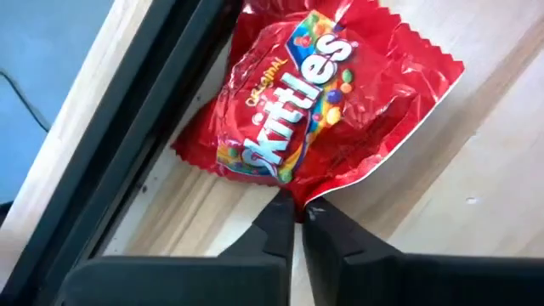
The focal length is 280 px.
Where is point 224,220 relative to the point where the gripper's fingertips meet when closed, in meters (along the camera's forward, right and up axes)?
(0.000, -0.030, -0.007)

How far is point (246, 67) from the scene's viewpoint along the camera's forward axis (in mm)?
91

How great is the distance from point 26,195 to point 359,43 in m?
0.131

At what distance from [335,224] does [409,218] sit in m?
0.046

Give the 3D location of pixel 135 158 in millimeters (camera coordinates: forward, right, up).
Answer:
(94, -48, -1)

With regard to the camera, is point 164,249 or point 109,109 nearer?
point 109,109

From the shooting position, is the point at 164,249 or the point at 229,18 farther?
the point at 164,249

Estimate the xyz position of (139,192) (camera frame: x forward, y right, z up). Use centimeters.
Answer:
(11.1, -5.4, -1.5)

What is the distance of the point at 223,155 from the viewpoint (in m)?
0.094

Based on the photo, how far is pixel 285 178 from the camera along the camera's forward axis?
9.3 centimetres

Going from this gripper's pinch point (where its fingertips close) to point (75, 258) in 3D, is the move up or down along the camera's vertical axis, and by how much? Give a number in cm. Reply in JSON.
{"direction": "down", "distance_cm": 2.0}

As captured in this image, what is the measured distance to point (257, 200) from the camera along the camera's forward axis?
0.107m

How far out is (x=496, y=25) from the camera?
0.091 meters

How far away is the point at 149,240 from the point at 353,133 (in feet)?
0.301

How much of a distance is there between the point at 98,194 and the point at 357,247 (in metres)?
0.087

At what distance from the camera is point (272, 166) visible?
0.300 feet

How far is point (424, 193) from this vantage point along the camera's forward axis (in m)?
0.102

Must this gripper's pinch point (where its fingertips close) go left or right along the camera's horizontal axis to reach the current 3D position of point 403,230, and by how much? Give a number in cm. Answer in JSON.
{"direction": "right", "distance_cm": 3.9}

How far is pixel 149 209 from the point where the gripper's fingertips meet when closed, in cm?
6.1

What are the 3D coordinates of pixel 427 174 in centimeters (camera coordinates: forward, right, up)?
(10.1, 5.6, -0.7)

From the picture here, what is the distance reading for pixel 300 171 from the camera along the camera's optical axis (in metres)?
0.092

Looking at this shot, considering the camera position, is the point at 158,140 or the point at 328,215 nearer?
the point at 328,215

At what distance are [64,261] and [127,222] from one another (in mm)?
24

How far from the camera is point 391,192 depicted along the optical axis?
0.337 ft

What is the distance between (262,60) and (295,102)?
0.018m
